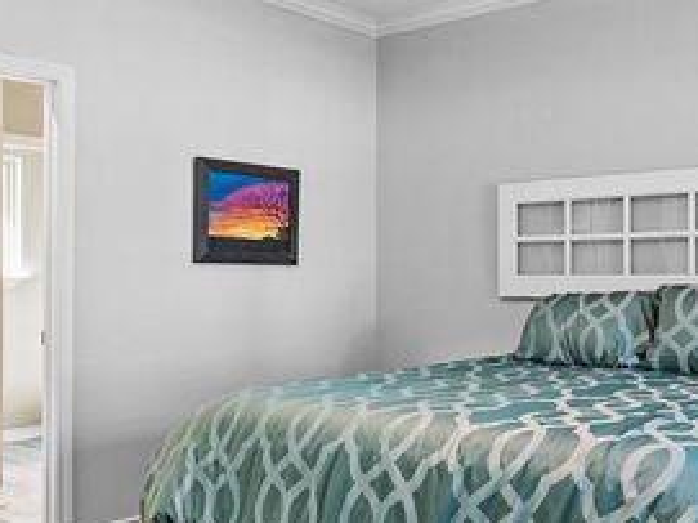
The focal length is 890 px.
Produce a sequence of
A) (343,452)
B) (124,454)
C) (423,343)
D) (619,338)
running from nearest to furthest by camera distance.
(343,452)
(619,338)
(124,454)
(423,343)

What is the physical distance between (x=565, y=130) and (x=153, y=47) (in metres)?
1.95

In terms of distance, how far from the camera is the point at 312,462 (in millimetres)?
2545

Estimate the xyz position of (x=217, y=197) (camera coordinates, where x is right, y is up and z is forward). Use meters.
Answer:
(-0.60, 0.31, 4.54)

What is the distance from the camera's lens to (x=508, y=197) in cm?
454

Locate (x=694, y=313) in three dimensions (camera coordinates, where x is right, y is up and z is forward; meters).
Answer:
(1.33, -0.20, 3.29)

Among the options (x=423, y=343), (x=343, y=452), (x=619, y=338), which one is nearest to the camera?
(x=343, y=452)

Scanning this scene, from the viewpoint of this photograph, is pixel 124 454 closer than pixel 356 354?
Yes

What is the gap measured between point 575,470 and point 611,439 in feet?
0.42

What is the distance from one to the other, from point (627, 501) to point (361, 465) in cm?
80

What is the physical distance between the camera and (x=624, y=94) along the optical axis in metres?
4.10

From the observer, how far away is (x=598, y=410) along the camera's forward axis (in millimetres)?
2409

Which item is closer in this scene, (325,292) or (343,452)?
(343,452)

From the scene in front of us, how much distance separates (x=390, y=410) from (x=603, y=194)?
81.8 inches

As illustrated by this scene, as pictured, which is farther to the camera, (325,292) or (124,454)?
(325,292)

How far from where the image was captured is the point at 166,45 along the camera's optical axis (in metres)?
4.40

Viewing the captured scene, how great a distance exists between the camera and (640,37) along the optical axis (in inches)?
159

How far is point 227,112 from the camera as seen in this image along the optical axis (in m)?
4.62

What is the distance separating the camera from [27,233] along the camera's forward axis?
7011mm

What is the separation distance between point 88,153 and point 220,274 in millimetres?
832

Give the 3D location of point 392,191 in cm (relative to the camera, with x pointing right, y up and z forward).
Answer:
(27, 40, 520)

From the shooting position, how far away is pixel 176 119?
4433 millimetres

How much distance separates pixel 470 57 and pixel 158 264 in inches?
75.2
